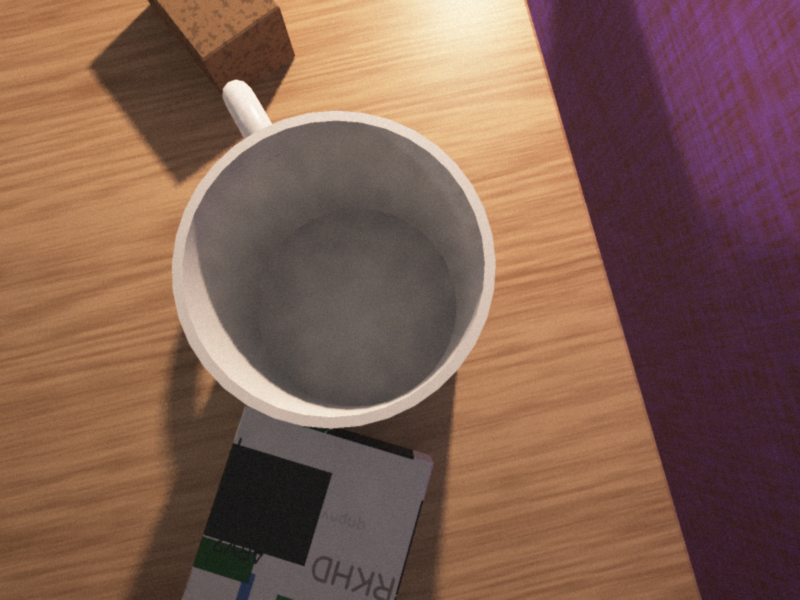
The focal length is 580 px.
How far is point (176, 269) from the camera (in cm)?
16.4
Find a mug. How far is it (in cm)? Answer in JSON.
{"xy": [331, 266], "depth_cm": 25.1}
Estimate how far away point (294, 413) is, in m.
0.158
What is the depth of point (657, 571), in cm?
23.7
